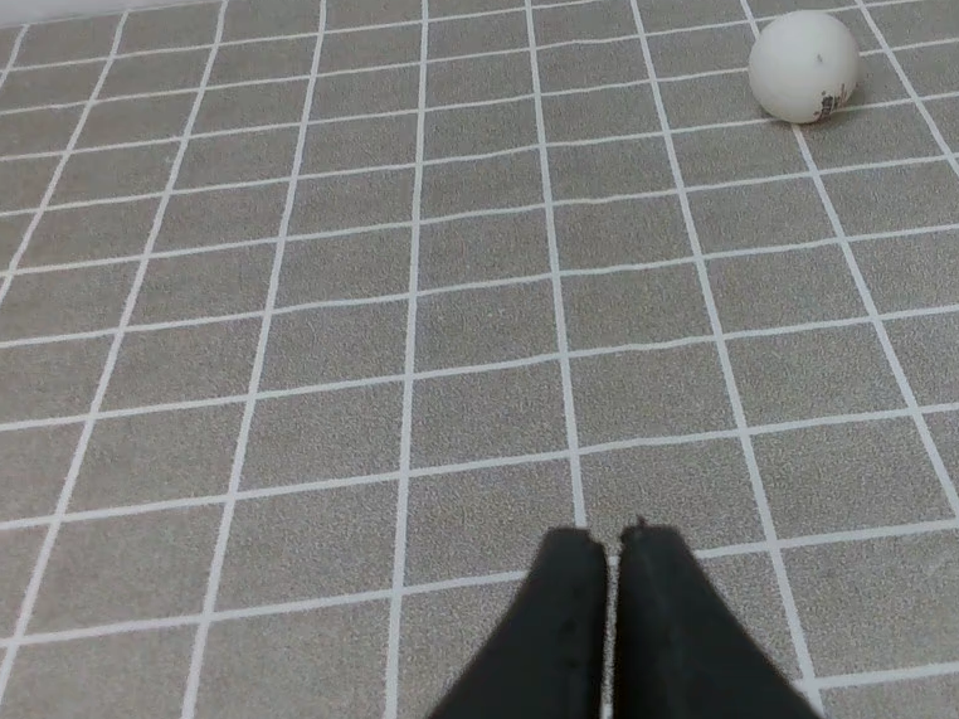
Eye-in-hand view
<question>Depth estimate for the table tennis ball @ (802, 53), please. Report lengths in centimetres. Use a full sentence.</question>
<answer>The table tennis ball @ (802, 53) is at a depth of 40.9cm.</answer>
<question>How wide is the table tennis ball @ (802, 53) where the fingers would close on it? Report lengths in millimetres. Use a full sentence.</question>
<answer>The width across the table tennis ball @ (802, 53) works out to 39mm.</answer>
